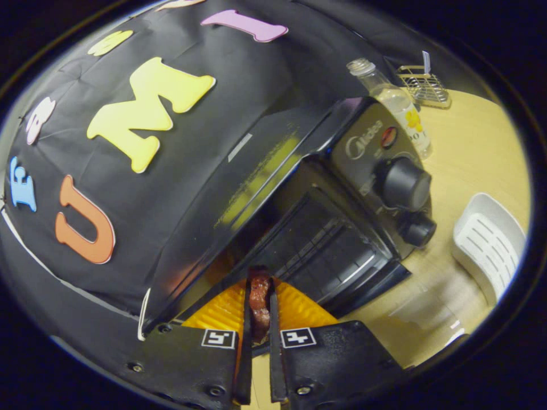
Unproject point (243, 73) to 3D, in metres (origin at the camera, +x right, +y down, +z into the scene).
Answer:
(-0.070, -0.411, 0.372)

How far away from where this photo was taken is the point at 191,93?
0.364 m

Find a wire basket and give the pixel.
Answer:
(423, 86)

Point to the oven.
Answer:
(323,244)

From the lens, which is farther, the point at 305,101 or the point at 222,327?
the point at 305,101

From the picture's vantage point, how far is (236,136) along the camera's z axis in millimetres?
434

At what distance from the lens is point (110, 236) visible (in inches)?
16.12

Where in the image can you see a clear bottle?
(396,102)

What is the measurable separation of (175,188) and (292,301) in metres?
0.449

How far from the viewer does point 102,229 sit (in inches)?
15.39

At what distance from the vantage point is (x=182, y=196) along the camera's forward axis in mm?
444

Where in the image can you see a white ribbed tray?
(488,244)

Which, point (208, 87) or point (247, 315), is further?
point (208, 87)

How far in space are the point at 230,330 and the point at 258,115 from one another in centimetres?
49.1

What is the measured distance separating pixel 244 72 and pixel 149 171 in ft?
1.342

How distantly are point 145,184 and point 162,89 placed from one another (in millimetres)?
315

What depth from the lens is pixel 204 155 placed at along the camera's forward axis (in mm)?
430

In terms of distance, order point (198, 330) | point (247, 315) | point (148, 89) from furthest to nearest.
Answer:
1. point (148, 89)
2. point (247, 315)
3. point (198, 330)

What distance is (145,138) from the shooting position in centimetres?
37.1

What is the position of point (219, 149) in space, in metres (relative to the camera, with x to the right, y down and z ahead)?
(-0.136, -0.163, 0.434)

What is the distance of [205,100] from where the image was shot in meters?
0.381
